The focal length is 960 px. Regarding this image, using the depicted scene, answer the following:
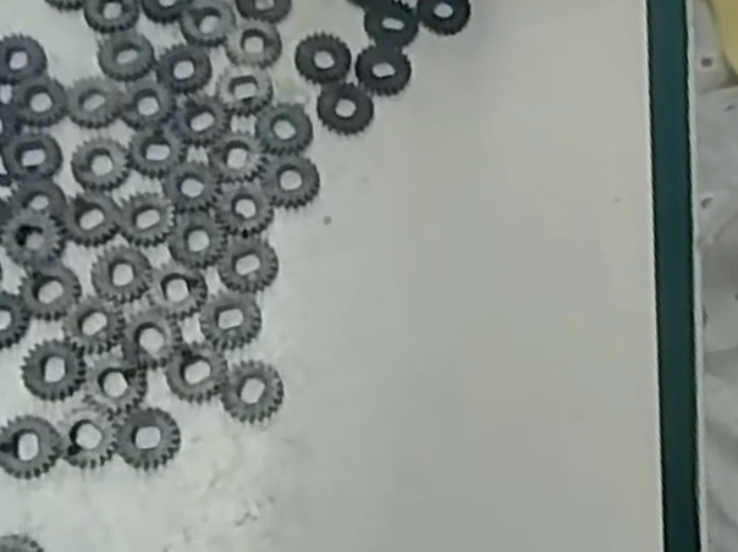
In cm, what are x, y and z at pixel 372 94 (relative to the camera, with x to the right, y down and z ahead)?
(0.0, -3.4, 19.1)

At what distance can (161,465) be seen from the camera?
159 mm

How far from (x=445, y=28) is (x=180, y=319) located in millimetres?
81

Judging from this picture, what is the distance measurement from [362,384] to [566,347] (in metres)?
0.038

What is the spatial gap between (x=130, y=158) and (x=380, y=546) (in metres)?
0.085

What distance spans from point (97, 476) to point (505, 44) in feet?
0.384

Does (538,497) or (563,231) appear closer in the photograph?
(538,497)

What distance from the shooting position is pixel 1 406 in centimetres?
15.9

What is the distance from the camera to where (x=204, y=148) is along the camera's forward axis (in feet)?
0.597

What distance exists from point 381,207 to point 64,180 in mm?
59

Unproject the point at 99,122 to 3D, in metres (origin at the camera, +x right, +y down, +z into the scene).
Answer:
(-0.051, -0.029, 0.183)

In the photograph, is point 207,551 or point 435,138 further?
point 435,138

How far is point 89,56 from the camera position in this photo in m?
0.188

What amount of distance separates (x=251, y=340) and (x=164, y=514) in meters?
0.034

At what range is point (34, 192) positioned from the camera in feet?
0.573

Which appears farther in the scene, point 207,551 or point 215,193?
point 215,193

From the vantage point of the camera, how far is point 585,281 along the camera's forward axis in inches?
7.15

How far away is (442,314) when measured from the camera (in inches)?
6.91

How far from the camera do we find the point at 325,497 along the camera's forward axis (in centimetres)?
15.8

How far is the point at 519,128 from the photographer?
195 millimetres

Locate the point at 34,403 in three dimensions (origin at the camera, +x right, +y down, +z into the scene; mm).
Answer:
(-57, 22, 160)
